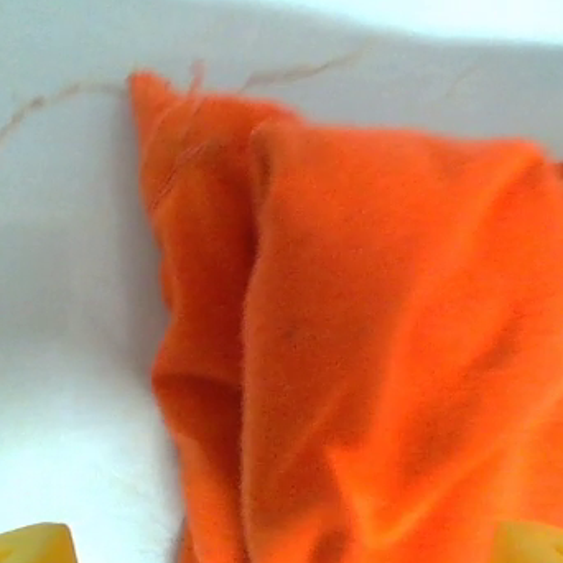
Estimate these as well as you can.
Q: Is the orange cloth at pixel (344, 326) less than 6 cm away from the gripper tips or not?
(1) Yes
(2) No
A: 1
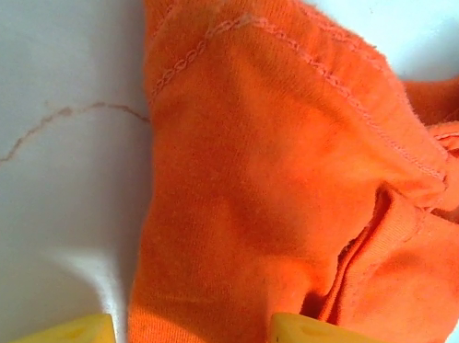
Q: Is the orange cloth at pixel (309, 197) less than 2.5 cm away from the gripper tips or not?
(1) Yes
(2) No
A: 2
